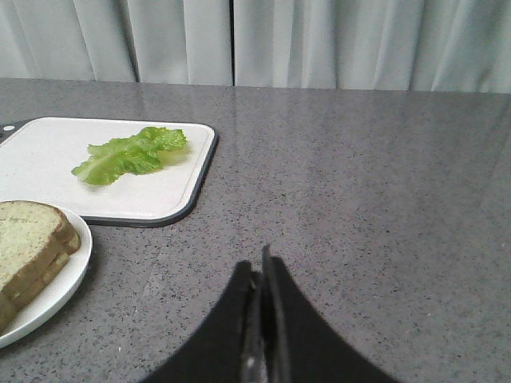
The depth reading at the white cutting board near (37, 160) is 54.2 cm.
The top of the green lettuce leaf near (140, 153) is 3.4 cm above the work surface.
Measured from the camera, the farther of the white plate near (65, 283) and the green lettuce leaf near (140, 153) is the green lettuce leaf.
